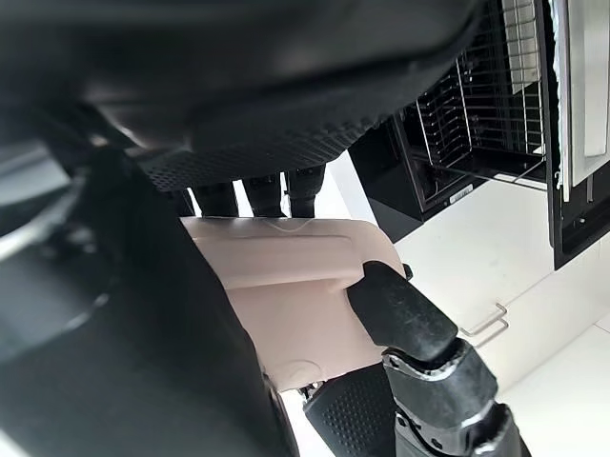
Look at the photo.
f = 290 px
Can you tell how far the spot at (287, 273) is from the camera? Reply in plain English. From the lens, the spot at (287, 273) is about 8.6 centimeters away.
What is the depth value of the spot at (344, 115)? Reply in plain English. From where the picture was taken, the spot at (344, 115) is about 6.3 centimeters away.
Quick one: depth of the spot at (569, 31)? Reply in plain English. The camera is separated from the spot at (569, 31) by 28.5 centimeters.
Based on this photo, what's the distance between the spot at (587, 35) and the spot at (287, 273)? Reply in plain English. The distance of the spot at (587, 35) from the spot at (287, 273) is about 41.4 centimeters.
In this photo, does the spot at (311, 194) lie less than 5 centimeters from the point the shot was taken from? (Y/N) N.
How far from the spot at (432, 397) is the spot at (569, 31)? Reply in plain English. Between the spot at (569, 31) and the spot at (432, 397), the distance is 39.2 centimeters.
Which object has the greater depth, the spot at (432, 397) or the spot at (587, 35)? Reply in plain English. Checking the spot at (432, 397) against the spot at (587, 35), the farther from the camera turns out to be the spot at (587, 35).
